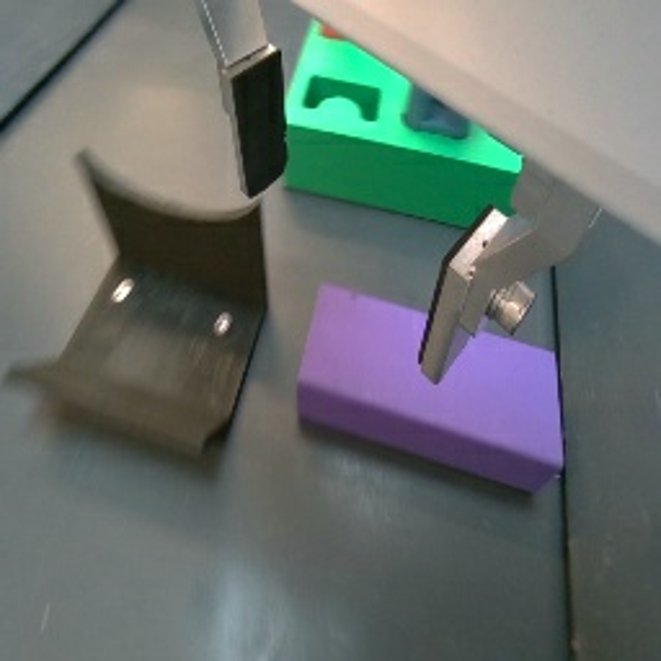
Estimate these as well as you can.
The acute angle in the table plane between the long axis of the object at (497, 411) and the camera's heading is 81°.
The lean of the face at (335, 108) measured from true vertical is 89°.
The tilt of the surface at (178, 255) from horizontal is 90°.
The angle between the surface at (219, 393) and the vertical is 89°.
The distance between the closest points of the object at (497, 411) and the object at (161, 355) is 38 mm.
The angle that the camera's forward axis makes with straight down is 35°.
